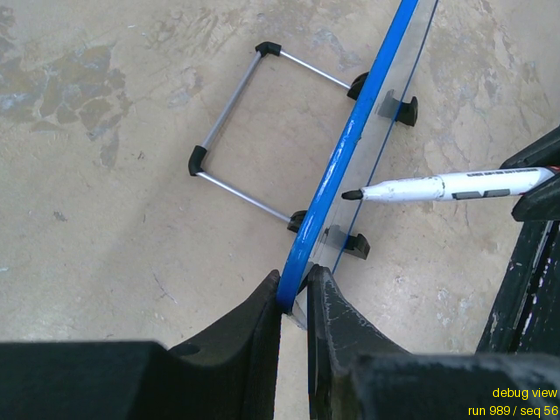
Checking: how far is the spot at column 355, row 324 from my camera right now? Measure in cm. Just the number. 8.7
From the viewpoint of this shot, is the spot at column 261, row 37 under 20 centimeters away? No.
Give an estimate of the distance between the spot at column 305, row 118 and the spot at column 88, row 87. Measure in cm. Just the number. 19.1
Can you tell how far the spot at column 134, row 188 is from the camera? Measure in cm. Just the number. 32.7
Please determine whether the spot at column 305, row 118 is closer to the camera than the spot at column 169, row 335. No.
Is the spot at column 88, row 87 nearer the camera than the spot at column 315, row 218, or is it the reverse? spot at column 315, row 218
